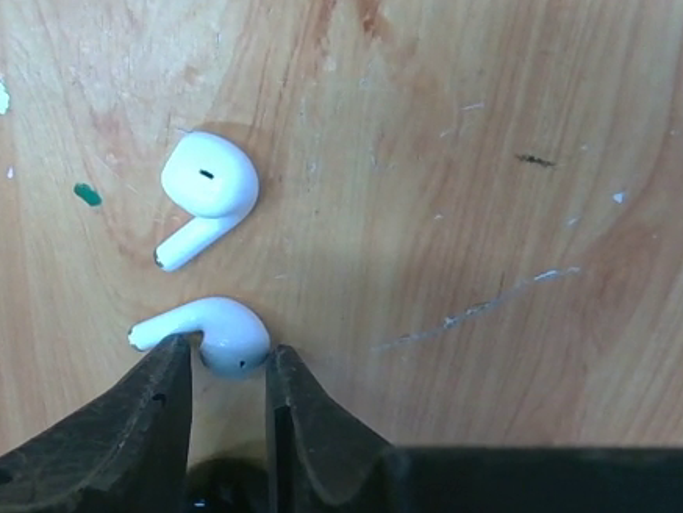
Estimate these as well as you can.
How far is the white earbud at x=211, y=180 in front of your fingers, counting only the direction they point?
11 millimetres
